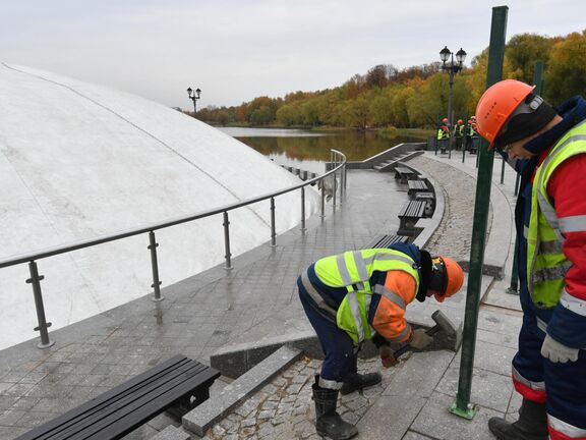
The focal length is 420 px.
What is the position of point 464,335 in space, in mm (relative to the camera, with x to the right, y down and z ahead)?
(1053, 709, 2566)

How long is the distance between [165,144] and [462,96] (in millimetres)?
50886

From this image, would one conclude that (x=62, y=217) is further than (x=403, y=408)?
Yes

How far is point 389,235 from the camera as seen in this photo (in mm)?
7330

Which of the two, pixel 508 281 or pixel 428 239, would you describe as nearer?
pixel 508 281

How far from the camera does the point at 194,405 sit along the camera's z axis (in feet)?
11.4

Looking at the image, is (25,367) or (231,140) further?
(231,140)

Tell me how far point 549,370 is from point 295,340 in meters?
2.29

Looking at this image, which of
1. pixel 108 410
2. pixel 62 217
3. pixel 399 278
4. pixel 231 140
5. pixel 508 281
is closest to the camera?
pixel 399 278

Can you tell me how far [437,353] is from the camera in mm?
3346

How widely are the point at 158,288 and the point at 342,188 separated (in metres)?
7.29

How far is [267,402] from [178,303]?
2.29 metres

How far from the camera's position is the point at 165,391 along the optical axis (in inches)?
127

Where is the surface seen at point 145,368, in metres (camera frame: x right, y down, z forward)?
(-1.35, 1.36, 3.96)

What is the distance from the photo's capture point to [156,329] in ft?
15.2

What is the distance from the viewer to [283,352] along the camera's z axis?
380 centimetres

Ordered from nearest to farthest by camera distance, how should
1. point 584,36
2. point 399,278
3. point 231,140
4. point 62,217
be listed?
point 399,278 → point 62,217 → point 231,140 → point 584,36

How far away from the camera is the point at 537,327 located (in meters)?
2.19

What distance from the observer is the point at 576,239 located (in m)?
1.64

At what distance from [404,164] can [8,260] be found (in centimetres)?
1991

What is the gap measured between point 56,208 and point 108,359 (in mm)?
4662

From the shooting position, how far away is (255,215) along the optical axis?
996 centimetres

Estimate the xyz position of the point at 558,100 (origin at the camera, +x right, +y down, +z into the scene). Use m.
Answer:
(28.66, -12.91, 44.82)
